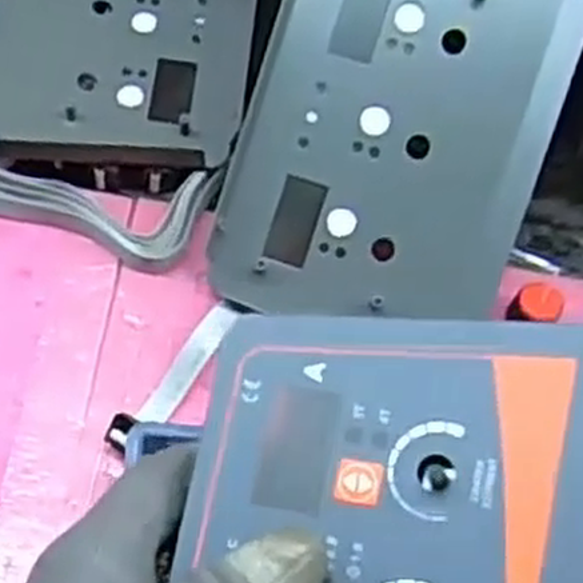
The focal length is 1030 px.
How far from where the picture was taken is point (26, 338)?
46.1 cm

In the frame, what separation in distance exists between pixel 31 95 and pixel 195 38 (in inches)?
3.50

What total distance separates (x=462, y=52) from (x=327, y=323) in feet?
0.639

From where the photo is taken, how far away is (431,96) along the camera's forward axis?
1.585ft

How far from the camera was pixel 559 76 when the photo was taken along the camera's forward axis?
479 millimetres

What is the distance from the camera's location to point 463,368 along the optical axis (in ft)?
1.028

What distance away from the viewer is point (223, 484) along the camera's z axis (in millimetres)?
317

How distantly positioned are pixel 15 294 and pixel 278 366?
19.3 cm

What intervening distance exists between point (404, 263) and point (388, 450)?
18.1cm

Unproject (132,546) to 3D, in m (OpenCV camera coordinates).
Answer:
(-0.047, 0.076, 0.301)

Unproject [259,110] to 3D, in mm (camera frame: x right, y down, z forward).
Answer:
(-15, -80, 480)

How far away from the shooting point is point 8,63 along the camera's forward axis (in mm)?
513

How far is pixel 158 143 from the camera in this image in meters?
0.501

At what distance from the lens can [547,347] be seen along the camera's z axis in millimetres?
315

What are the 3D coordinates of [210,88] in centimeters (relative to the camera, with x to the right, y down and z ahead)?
(-4.1, -9.8, 52.0)

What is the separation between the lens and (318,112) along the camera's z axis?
1.582ft
